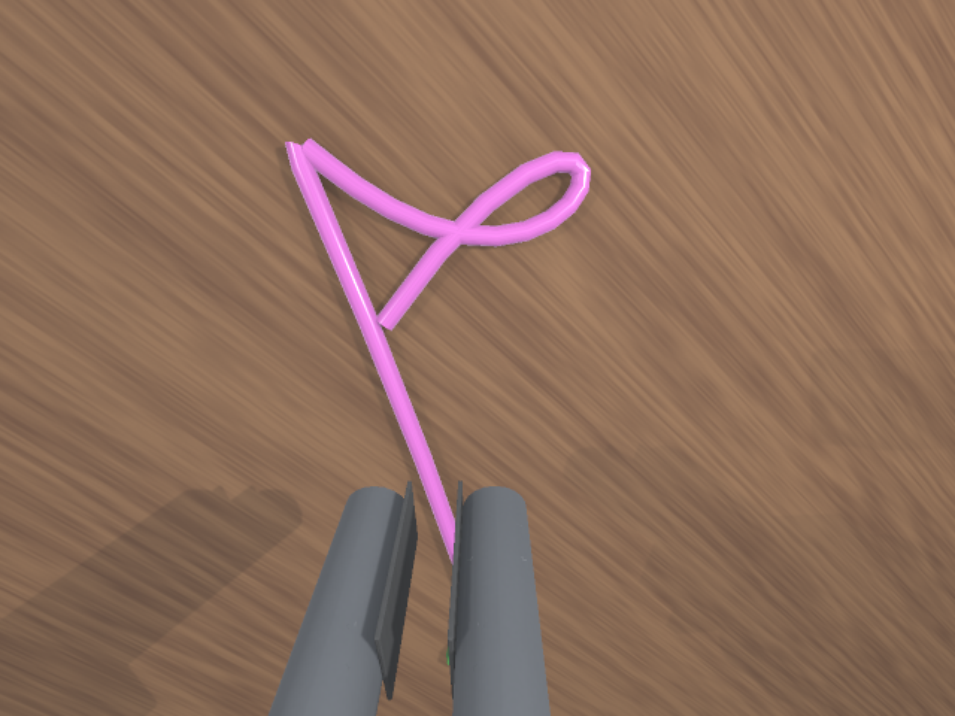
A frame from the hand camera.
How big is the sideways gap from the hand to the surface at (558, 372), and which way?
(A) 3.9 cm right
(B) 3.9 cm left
A
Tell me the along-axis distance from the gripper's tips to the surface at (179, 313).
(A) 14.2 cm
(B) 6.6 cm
B
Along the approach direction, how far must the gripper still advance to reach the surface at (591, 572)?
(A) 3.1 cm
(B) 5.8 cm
B
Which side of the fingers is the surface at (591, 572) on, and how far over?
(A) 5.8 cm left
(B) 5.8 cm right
B
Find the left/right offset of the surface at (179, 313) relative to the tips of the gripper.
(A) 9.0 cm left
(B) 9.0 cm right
A
